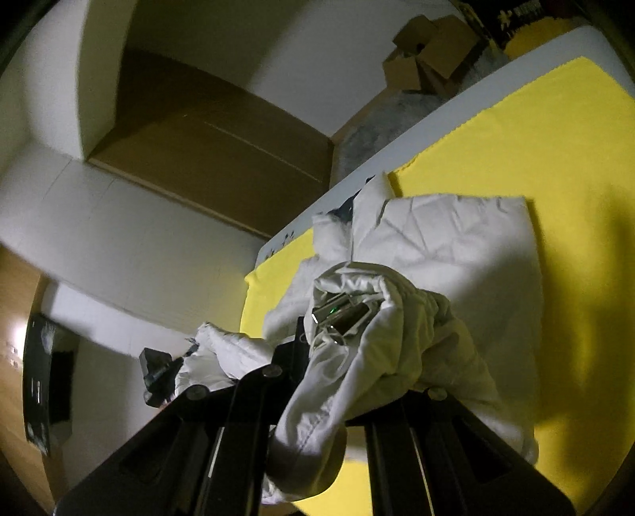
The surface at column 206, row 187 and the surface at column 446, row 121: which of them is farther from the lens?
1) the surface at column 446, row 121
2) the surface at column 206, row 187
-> 2)
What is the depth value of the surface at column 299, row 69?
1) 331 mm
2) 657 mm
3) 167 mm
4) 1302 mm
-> 4)
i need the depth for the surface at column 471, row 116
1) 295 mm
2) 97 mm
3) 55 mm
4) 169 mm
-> 1)
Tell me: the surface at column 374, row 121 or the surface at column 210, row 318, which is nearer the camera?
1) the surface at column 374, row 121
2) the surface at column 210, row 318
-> 2)
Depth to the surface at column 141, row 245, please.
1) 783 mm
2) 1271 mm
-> 1)
